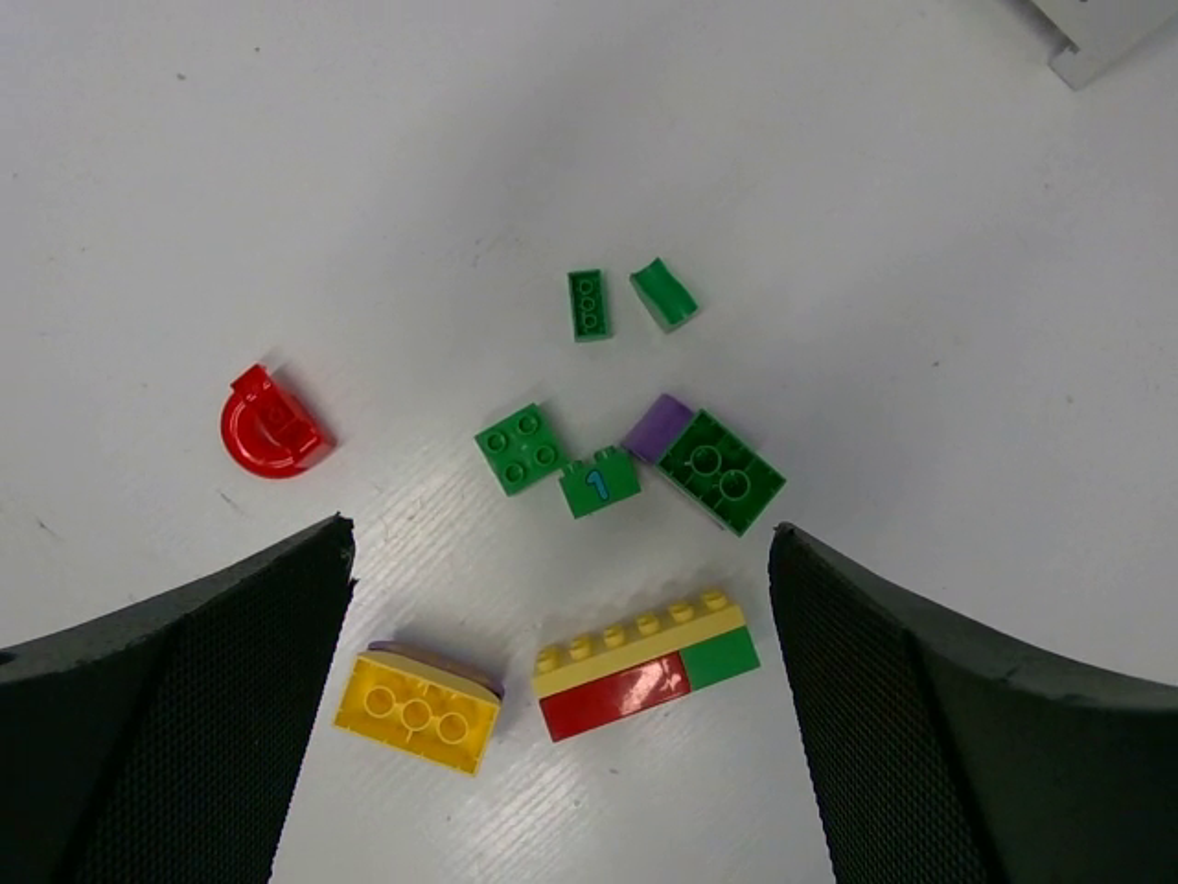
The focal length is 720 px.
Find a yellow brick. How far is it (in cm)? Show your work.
Position in the image: (656, 634)
Opposite edges: (533, 677), (734, 606)
Size in pixels = sqrt((734 - 533)**2 + (677 - 606)**2) = 213 px
Physical size ~ 9.2 cm
Distance from the camera = focal length * physical size / size in pixels = 720 * 9.2 / 213 = 31.1 cm
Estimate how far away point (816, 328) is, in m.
0.35
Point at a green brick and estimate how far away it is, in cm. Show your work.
Position in the image: (521, 450)
Opposite edges: (490, 467), (553, 432)
Size in pixels = sqrt((553 - 490)**2 + (467 - 432)**2) = 72 px
Physical size ~ 3.2 cm
Distance from the camera = focal length * physical size / size in pixels = 720 * 3.2 / 72 = 32.0 cm
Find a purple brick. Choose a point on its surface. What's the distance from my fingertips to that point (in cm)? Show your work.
Where the fingertips would meet: pixel (558, 532), depth ~ 14.9 cm
Purple brick: pixel (669, 415), depth ~ 32.5 cm
Ahead = object depth - fingertip depth = 32.5 - 14.9 = 17.6 cm
Right of the fingertips ~ 4.3 cm
Down from the fingertips ~ -3.2 cm
Distance = sqrt(ahead**2 + right**2 + down**2) = sqrt(17.6**2 + 4.3**2 + (-3.2)**2) = 18.4 cm
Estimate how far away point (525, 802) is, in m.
0.34
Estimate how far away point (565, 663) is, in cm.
31.2
